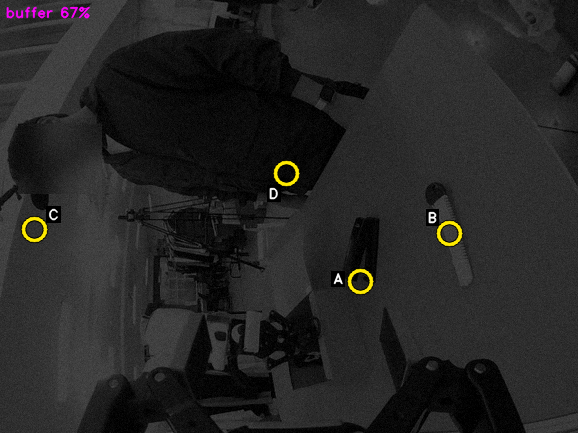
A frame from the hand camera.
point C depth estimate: 230.1 centimeters
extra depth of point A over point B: 22.9 centimeters
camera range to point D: 83.3 centimeters
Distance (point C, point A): 293.9 centimeters
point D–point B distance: 50.8 centimeters
